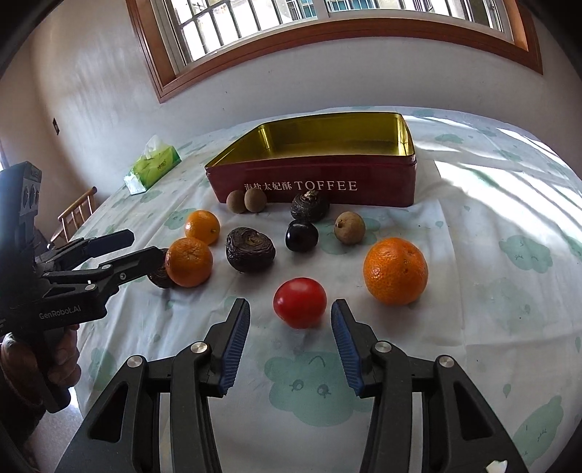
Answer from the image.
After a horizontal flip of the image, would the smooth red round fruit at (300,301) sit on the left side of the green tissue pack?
yes
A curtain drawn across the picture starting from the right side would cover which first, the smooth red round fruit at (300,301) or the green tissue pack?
the smooth red round fruit
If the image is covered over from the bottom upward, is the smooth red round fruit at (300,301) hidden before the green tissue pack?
yes
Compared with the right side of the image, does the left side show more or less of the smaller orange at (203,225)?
more
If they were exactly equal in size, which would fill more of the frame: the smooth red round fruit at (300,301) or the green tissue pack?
the smooth red round fruit
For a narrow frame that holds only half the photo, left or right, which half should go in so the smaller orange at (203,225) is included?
left
